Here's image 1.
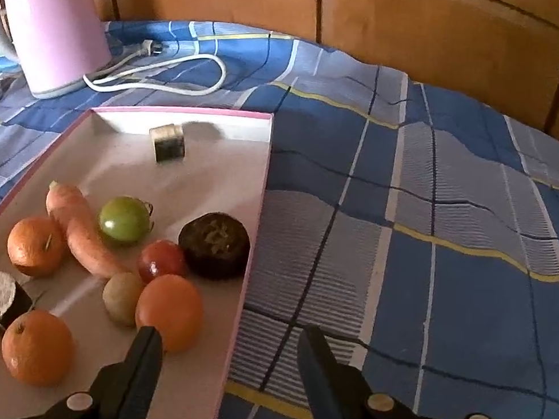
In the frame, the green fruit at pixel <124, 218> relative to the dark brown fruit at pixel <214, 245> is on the left.
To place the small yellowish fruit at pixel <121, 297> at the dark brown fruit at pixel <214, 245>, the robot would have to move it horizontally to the right in the image.
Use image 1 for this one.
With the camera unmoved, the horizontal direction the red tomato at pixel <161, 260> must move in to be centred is right.
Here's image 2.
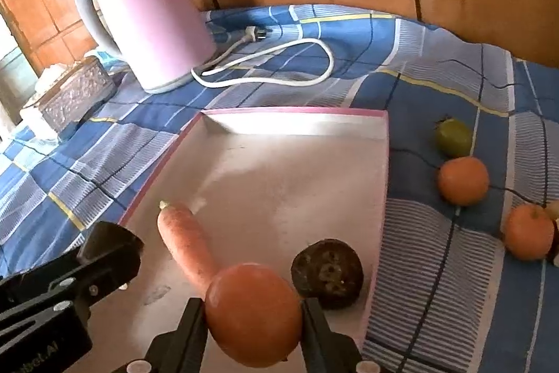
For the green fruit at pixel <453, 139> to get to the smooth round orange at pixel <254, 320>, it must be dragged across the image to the left.
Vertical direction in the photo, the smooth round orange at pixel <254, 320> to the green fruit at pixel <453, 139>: up.
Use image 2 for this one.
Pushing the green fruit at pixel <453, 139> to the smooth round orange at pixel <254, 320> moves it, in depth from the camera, closer
